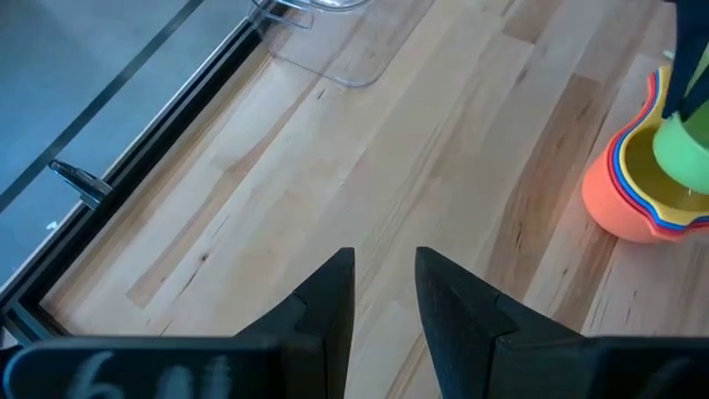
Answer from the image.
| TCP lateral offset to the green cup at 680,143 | Right 17.8cm. |
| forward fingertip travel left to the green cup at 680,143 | 11.0cm. |
